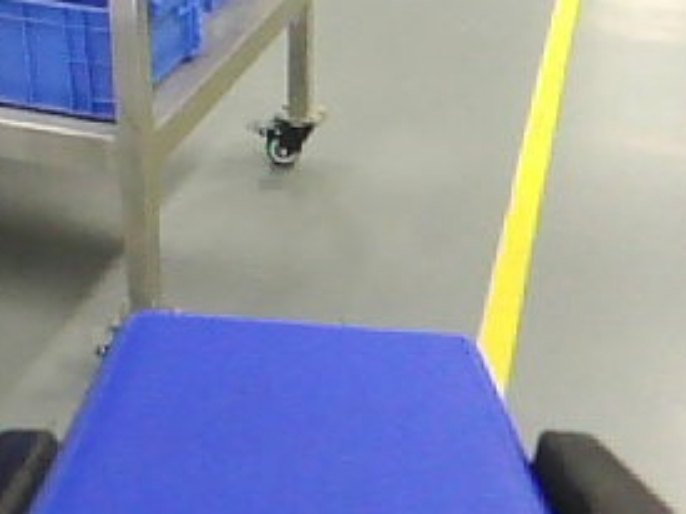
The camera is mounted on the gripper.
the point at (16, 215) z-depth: 2.18 metres
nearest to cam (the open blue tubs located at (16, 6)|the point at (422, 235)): the open blue tubs located at (16, 6)
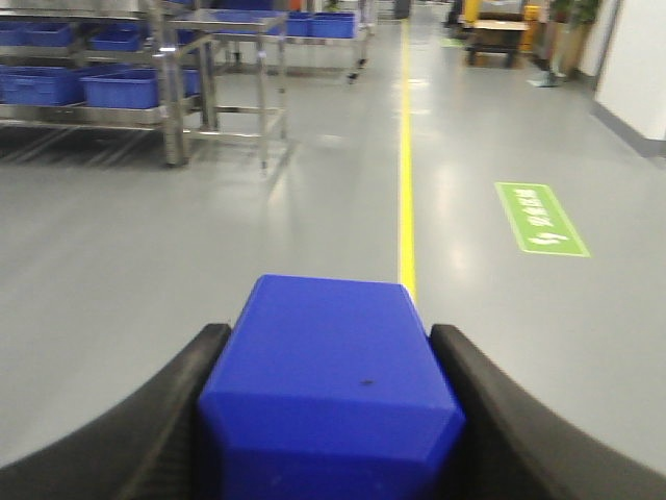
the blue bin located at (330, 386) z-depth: 0.09 metres
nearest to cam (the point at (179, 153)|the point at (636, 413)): the point at (636, 413)
